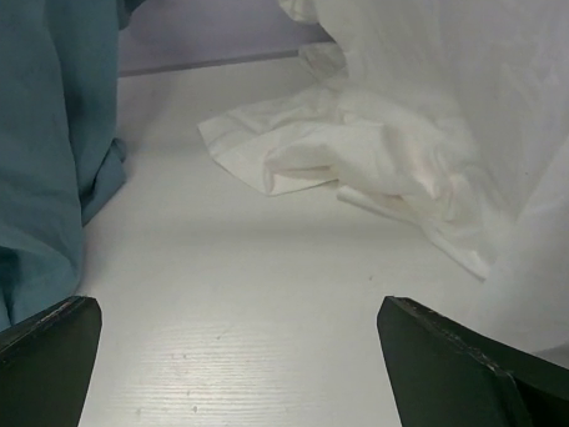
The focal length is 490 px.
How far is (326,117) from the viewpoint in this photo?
0.570m

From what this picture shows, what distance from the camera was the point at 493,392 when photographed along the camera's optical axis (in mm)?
85

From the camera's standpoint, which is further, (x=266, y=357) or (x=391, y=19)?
(x=391, y=19)

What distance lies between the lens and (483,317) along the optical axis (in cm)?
35.6

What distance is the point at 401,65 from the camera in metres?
0.559

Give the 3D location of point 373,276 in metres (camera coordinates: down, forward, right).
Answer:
(0.060, 0.474, 0.084)

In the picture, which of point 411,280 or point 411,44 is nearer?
point 411,280

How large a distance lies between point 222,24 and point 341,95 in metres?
0.224

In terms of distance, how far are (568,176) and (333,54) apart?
462 mm

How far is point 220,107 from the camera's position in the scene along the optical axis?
2.132 ft

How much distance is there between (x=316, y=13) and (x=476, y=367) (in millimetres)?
555

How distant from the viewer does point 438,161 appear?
1.569 feet

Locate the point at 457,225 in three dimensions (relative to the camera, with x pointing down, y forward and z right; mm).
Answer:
(12, 472, 159)

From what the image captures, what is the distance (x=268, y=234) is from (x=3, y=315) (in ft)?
0.927

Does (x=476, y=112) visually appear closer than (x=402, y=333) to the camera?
No

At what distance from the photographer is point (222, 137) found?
23.96 inches

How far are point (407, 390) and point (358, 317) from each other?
330 mm

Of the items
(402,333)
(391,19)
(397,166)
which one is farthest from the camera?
(391,19)

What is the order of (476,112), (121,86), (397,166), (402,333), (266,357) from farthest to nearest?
(121,86) > (397,166) > (266,357) > (476,112) > (402,333)

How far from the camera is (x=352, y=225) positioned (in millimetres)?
512

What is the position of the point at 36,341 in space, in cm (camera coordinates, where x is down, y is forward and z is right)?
(2.8, 10.1, -5.4)

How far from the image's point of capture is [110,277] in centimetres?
51.3

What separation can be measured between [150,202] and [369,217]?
25.1 cm
